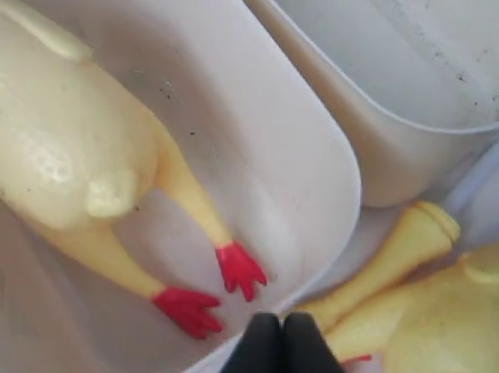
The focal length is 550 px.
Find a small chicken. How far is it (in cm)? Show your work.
Pixel: (70, 150)
Opposite edges: (13, 210), (126, 91)
Size in the image = sqrt((126 - 13)**2 + (210 - 91)**2) = 164 px
Actual size ~ 8.1 cm
Distance = focal length * actual size / size in the image = 550 * 8.1 / 164 = 27.2 cm
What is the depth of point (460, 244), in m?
0.383
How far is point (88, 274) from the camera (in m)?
0.356
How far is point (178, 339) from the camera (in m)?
0.346
